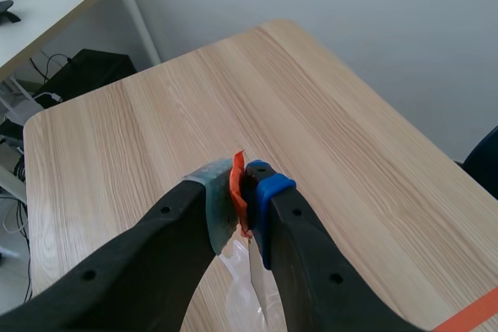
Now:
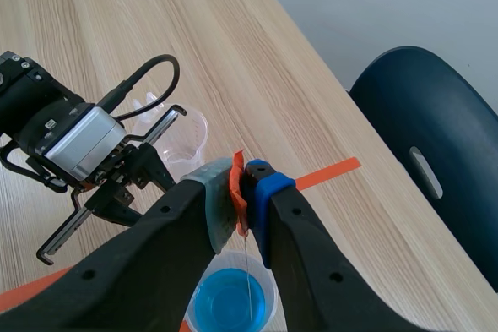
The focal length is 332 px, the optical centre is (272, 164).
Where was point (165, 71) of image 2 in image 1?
hidden
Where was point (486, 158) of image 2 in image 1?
out of view
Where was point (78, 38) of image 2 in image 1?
[145, 160]
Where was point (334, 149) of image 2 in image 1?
[481, 268]
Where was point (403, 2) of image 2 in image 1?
[492, 37]
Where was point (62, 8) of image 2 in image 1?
[125, 128]
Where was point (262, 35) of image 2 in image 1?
[345, 120]
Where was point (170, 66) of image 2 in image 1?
hidden
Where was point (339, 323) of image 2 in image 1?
on the gripper
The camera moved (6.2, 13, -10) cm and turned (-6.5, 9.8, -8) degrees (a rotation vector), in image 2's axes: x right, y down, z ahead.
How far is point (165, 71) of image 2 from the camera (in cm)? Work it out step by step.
Match in image 1: hidden, so can't triangulate
Estimated depth ≈ 58.3 cm
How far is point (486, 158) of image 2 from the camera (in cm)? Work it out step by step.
Match in image 1: out of view, so can't triangulate
Estimated depth ≈ 50.9 cm
